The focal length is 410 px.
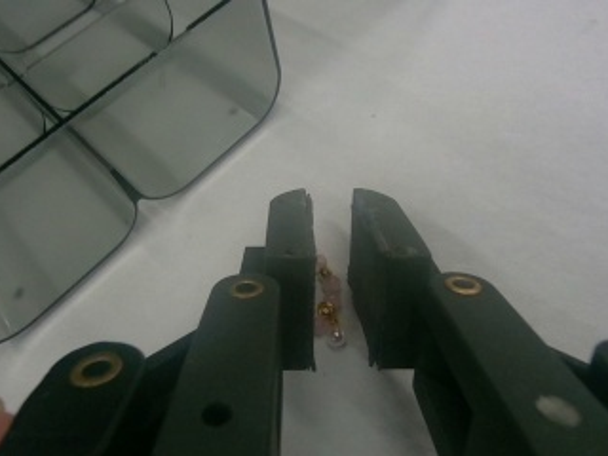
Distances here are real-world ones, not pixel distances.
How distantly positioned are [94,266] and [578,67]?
16.4cm

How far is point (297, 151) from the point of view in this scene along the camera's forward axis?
132mm

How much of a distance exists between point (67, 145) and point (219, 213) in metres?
0.067

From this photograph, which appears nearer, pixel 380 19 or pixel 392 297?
pixel 392 297

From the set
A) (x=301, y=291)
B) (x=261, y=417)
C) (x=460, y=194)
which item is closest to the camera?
(x=261, y=417)

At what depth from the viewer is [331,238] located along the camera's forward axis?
11.6 cm

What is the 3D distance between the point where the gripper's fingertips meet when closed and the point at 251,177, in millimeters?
37

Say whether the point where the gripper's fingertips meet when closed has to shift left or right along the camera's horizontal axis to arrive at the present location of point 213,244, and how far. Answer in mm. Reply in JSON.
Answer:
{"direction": "left", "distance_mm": 34}

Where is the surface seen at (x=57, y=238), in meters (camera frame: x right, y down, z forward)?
(-0.077, 0.003, 0.127)

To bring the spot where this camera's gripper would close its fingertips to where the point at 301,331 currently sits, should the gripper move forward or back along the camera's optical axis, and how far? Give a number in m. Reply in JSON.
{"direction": "back", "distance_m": 0.037}

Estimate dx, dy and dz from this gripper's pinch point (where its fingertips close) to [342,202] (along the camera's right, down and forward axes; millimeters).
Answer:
(4, -14, 9)

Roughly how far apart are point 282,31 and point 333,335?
0.121 m

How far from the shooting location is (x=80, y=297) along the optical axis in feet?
0.386

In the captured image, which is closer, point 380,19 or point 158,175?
point 158,175

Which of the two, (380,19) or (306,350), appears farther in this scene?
(380,19)

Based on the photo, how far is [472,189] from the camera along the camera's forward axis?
0.117 m

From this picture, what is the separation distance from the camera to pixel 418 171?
0.122 metres

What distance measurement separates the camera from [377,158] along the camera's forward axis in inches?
4.99

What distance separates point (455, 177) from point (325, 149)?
0.131 feet

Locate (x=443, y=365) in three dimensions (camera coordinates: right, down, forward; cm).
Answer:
(2.3, 2.2, 6.7)

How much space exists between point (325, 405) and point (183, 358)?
0.045 m

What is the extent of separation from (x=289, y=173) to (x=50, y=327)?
82mm

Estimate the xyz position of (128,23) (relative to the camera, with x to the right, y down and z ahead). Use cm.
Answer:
(-7.7, -8.9, 17.9)

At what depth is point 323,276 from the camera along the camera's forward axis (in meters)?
0.110

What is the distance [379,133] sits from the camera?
13.1 centimetres

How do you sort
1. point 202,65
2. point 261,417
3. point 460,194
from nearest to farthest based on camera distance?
point 261,417, point 460,194, point 202,65

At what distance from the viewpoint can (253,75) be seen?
15.0cm
